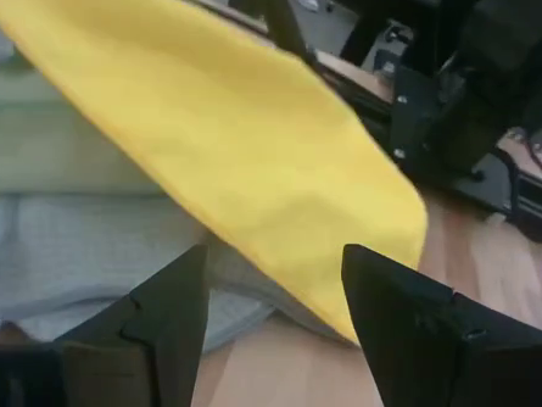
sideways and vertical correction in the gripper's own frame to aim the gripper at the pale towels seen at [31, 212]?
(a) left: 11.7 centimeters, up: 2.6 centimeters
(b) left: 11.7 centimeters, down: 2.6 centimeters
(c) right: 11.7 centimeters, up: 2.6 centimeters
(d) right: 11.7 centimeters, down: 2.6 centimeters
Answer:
b
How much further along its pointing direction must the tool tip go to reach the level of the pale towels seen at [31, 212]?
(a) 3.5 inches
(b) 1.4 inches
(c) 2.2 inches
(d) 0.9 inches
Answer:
a
